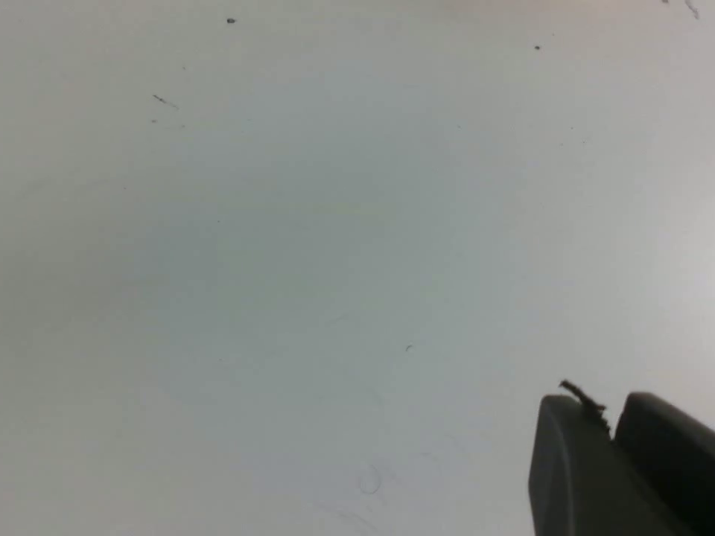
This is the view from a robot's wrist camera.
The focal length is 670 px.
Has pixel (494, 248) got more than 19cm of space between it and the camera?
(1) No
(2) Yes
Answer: (2)
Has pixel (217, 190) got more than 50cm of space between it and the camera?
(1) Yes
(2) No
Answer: (2)
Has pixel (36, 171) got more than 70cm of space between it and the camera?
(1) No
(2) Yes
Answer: (1)
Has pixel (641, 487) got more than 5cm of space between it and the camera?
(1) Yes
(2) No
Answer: (1)
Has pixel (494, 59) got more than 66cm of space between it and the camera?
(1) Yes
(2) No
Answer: (2)
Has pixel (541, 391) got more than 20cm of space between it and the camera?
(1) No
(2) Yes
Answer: (2)
